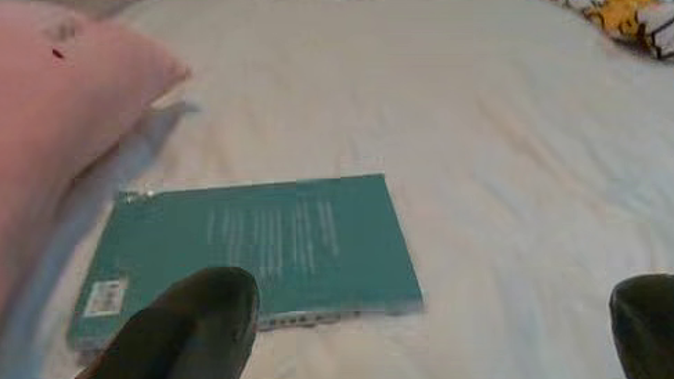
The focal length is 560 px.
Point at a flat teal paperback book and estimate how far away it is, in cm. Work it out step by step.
Pixel: (253, 251)
Edge pixels: (86, 276), (403, 234)
Apparent size = √((403 − 86)² + (276 − 234)²) = 320 px
Physical size ≈ 22.7 cm
Depth = focal length × physical size ÷ apparent size = 560 × 22.7 ÷ 320 = 39.7 cm
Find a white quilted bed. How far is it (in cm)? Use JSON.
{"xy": [523, 216], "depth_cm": 45.8}
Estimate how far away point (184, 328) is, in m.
0.074
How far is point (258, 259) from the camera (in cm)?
40.6
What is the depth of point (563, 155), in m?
0.548
